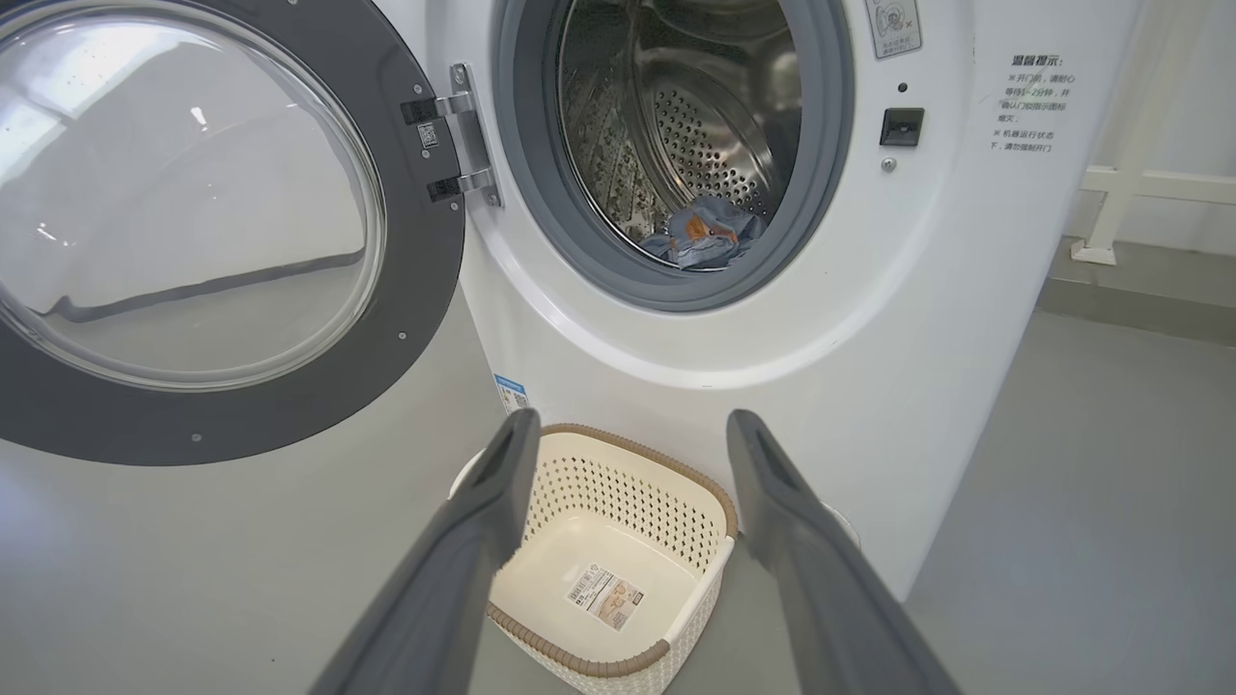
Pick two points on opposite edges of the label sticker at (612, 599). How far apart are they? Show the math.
True size ≈ 7.1 cm
Edge pixels: (578, 579), (632, 612)
Apparent size = √((632 − 578)² + (612 − 579)²) = 63 px
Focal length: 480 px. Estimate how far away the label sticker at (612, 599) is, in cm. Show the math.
Depth = focal length × true size ÷ apparent size = 480 × 7.1 ÷ 63 = 54.1 cm
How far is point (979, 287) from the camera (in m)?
0.278
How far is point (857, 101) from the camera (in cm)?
28.1
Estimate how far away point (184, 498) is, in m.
0.747
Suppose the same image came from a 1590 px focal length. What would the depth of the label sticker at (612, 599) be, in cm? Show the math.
Depth = focal length × true size ÷ apparent size = 1590 × 7.1 ÷ 63 = 179.2 cm
